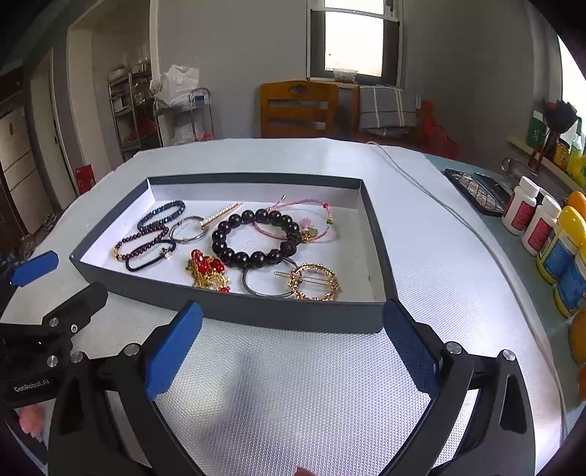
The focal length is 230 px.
Tell me how far into the scene the surface at x=359, y=214 sits, measured from the camera. Use centimeters.
About 25.1 cm.

Tell me how far into the scene the surface at x=314, y=281 sits, measured from the camera. Use centimeters.
About 18.4 cm.

Tell me how far into the scene the surface at x=364, y=355 sits, measured from the camera. Use centimeters.
About 13.5 cm.

Tell me how far into the scene the surface at x=412, y=372 sits, measured from the camera. Use centimeters.
About 6.8 cm.

Tell me how far into the scene the surface at x=403, y=246 sits, measured from the camera. Use centimeters.
About 21.9 cm.

Tell me how far into the scene the surface at x=401, y=400 sits, measured from the camera. Use centimeters.
About 10.6 cm.

Depth of the surface at x=276, y=213 from the viewer, in centimeters?
About 23.7 cm.

How far apart, point to point, are the surface at x=276, y=213 and the surface at x=403, y=246, in centimeters?
About 14.1 cm.

